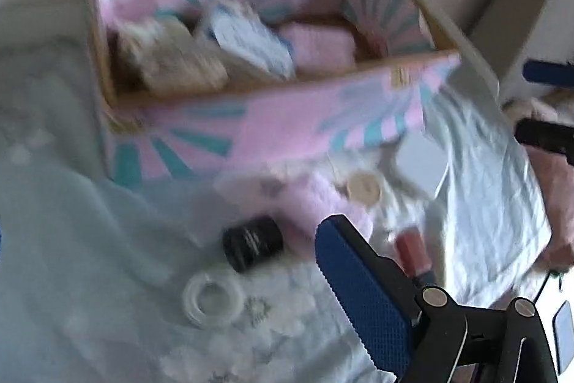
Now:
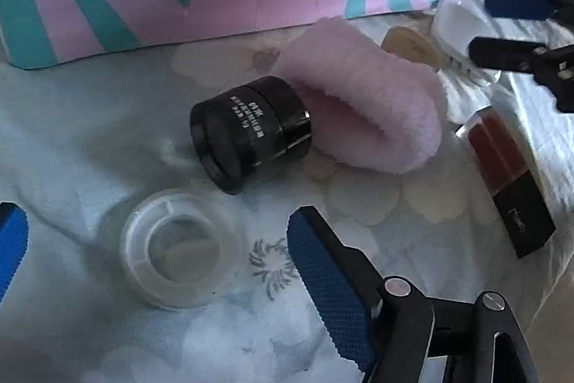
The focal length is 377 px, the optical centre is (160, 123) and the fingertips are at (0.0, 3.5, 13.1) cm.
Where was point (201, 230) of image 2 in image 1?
[222, 290]
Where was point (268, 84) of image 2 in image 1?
[264, 220]
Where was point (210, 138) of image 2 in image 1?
[232, 248]
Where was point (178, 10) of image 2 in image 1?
[221, 161]
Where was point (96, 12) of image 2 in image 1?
[173, 163]
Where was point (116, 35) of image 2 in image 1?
[182, 172]
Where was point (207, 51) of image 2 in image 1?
[234, 178]
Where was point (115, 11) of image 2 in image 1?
[184, 163]
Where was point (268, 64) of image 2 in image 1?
[270, 189]
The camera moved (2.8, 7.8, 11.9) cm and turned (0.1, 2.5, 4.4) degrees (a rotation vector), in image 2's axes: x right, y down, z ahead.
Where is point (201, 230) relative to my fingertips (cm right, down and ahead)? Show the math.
In image 1: (222, 290)
Lens distortion: too large to triangulate
Estimated depth ≈ 13.1 cm
Right of the camera = (x - centre x) · depth / focal length = (201 - 160) · 13.1 / 377 = 1.4 cm
Down from the camera = (y - centre y) · depth / focal length = (230 - 123) · 13.1 / 377 = 3.7 cm
From the fingertips = (right, down, depth) - fingertips = (1.4, 3.7, 13.1) - (0.0, 3.5, 13.1) = (1.4, 0.2, 0.0) cm
Would closing now pinch that exact spot? yes
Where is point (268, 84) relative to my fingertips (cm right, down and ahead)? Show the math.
In image 1: (264, 220)
Lens distortion: small
Without the rotation = (264, 220) rotated by (-0.1, -2.5, -4.4) degrees = (254, 212)
Disparity in y = 212 - 84 = 128 px
Pixels from centre = 212 - 123 = 89 px
Depth = (focal length · move down - pixels from centre · move ahead) / disparity = (377 · 7.8 - 89 · 11.9) / 128 = (2940.6 - 1059.1) / 128 = 1881.5 / 128 = 14.7 cm
Right of the camera ≈ 4.4 cm
Down from the camera ≈ -1.6 cm
From the fingertips = (right, down, depth) - fingertips = (4.4, -1.6, 14.7) - (0.0, 3.5, 13.1) = (4.4, -5.1, 1.6) cm
Would closing now pinch that exact spot? no
